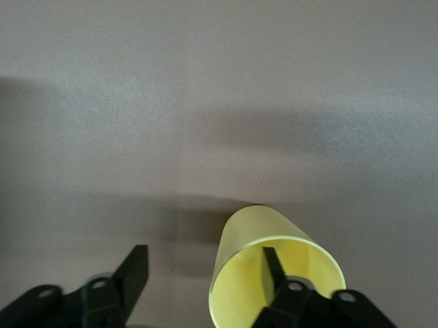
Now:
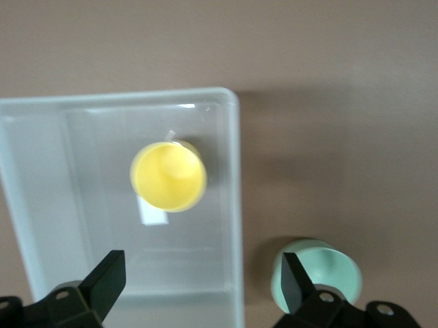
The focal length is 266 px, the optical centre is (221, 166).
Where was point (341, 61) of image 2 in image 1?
[166, 45]
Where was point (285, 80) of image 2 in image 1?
[70, 65]
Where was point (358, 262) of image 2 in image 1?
out of view
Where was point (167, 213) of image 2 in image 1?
out of view
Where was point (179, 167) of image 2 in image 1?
out of view
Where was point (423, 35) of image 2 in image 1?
[302, 22]
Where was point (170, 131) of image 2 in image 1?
out of view
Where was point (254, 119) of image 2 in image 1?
[19, 125]
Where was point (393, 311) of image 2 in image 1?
on the gripper
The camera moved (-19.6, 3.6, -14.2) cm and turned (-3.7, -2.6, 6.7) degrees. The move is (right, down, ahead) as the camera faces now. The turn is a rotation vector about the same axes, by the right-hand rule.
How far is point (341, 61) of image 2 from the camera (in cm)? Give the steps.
Match in image 1: (166, 45)
Lens distortion: small
Without the rotation = (166, 45) rotated by (3.7, 2.6, -6.7) degrees = (162, 32)
Parallax in x = 162 - 341 = -179 px
Pixels from centre = 162 - 221 = -59 px
Depth = (focal length * move right - pixels from centre * move ahead) / parallax = (266 * (-19.6) - (-59) * (-14.2)) / (-179) = (-5213.6 - 837.8) / (-179) = -6051.4 / (-179) = 33.8 cm
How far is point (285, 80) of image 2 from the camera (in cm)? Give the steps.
Match in image 1: (70, 65)
Lens distortion: small
Without the rotation = (70, 65) rotated by (3.7, 2.6, -6.7) degrees = (70, 66)
Parallax in x = 70 - 285 = -215 px
Pixels from centre = 70 - 221 = -151 px
Depth = (focal length * move right - pixels from centre * move ahead) / parallax = (266 * (-19.6) - (-151) * (-14.2)) / (-215) = (-5213.6 - 2144.2) / (-215) = -7357.8 / (-215) = 34.2 cm
